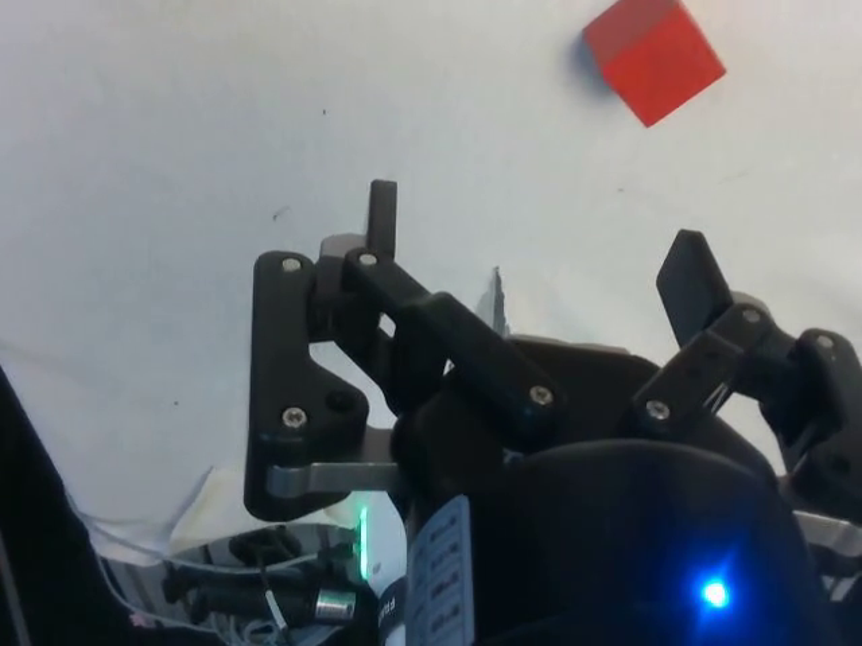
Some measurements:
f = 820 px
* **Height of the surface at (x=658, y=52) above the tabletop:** 5 centimetres
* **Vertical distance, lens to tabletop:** 45 centimetres
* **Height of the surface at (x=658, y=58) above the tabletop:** 5 centimetres
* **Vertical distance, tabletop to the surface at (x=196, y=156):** 0 centimetres
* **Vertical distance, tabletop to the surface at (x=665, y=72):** 5 centimetres
